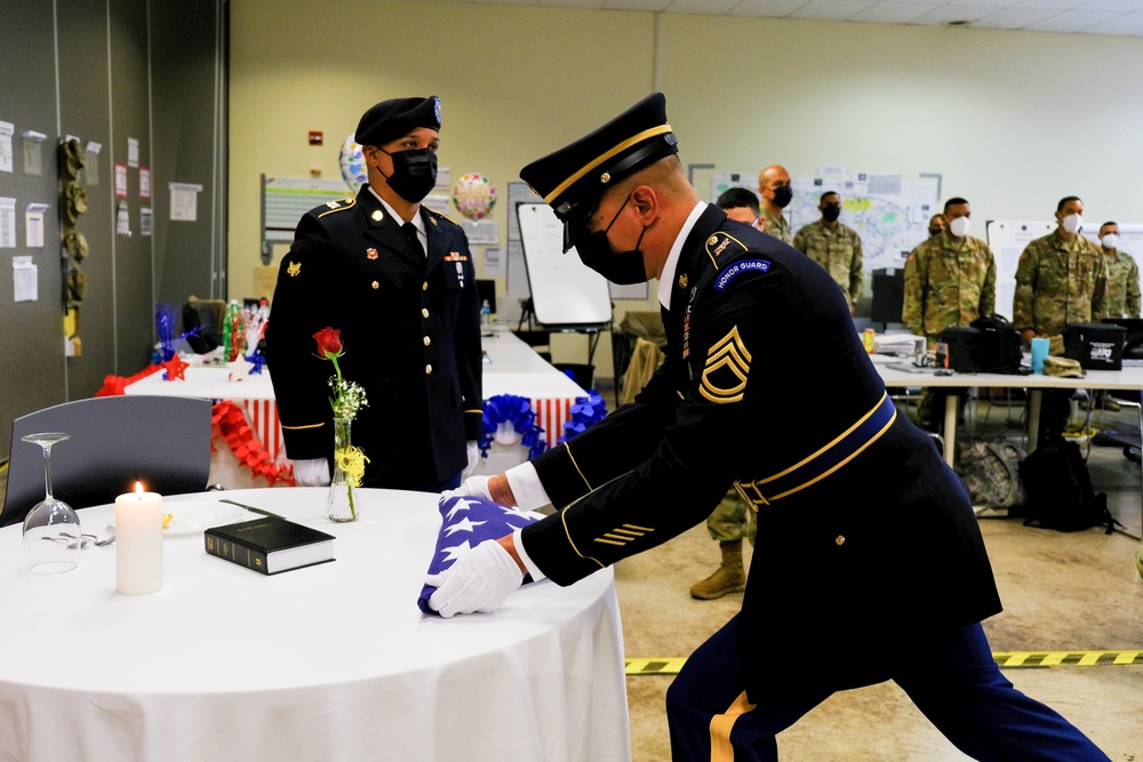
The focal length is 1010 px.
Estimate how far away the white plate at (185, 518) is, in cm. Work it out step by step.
Edges: (106, 526), (249, 516)
Real size: about 26.7 cm
Size in pixels = sqrt((249 - 106)^2 + (526 - 516)^2) = 143 px
Depth = focal length * real size / size in pixels = 1010 * 26.7 / 143 = 188.6 cm
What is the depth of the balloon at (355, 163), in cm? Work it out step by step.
Edges: (346, 137), (358, 190)
Real size: about 29.3 cm
Size in pixels = sqrt((358 - 346)^2 + (190 - 137)^2) = 54 px
Depth = focal length * real size / size in pixels = 1010 * 29.3 / 54 = 548.0 cm
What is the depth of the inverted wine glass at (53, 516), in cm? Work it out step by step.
Edges: (40, 432), (56, 573)
Real size: about 22.2 cm
Size in pixels = sqrt((56 - 40)^2 + (573 - 432)^2) = 142 px
Depth = focal length * real size / size in pixels = 1010 * 22.2 / 142 = 157.9 cm
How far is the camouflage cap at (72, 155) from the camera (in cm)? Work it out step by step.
Edges: (69, 136), (72, 180)
Real size: about 23.6 cm
Size in pixels = sqrt((72 - 69)^2 + (180 - 136)^2) = 44 px
Depth = focal length * real size / size in pixels = 1010 * 23.6 / 44 = 541.7 cm
